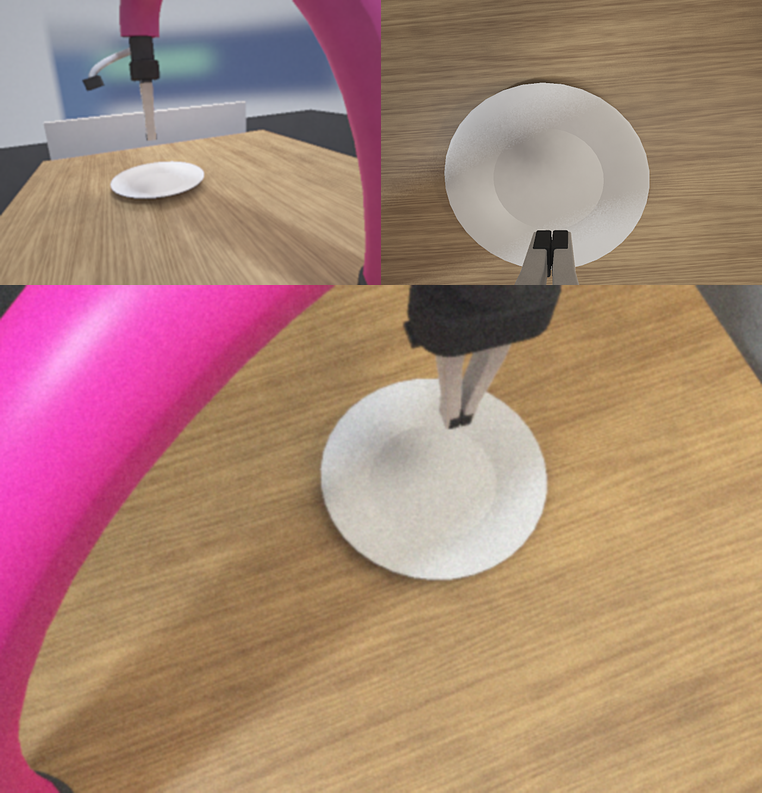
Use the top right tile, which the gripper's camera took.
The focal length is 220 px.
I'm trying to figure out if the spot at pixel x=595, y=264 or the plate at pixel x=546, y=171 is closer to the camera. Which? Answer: The plate at pixel x=546, y=171
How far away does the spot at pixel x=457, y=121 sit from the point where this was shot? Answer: Approximately 8.7 inches
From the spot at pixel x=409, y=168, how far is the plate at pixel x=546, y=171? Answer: Approximately 5.8 inches
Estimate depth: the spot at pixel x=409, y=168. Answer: Approximately 9.3 inches
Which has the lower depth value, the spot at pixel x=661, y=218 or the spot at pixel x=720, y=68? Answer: The spot at pixel x=720, y=68
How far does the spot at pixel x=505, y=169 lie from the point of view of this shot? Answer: Approximately 9.1 inches
